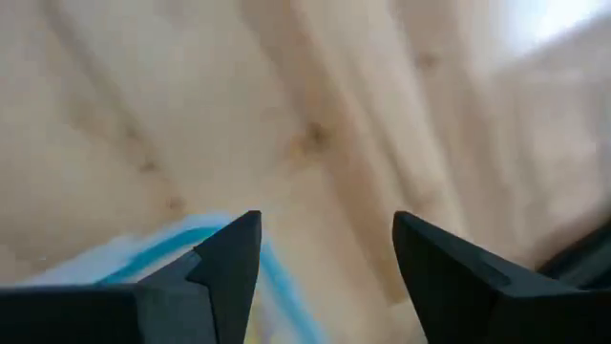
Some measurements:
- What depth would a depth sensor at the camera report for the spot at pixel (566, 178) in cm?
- approximately 27.9 cm
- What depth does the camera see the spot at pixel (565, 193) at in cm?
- approximately 28.3 cm
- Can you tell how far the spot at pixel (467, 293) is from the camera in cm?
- approximately 6.6 cm
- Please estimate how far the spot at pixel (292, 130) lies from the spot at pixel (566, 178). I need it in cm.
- approximately 26.1 cm
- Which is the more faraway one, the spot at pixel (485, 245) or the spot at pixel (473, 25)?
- the spot at pixel (485, 245)
